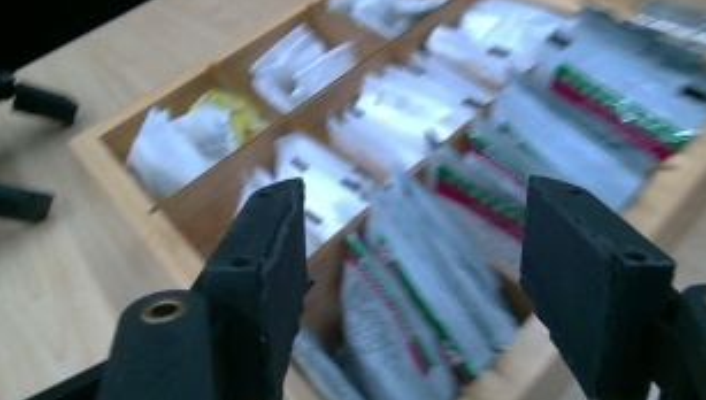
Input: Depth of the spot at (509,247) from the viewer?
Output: 6.8 inches
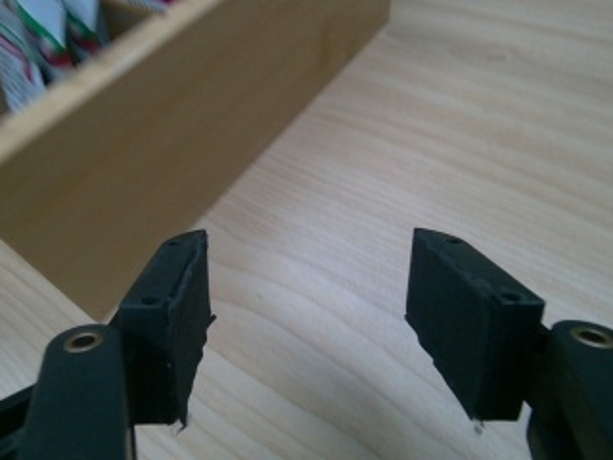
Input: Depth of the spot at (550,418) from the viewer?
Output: 2.6 inches
